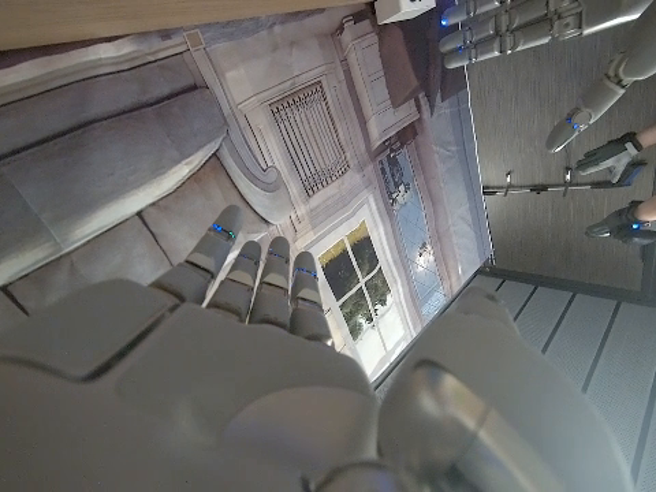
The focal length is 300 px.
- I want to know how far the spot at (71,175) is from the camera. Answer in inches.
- 15.3 in
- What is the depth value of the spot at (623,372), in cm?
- 148.4 cm
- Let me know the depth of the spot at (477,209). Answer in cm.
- 108.9 cm
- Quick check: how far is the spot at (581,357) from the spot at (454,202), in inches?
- 48.8 in
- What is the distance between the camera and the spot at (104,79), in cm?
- 41.2 cm
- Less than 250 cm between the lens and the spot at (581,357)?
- Yes
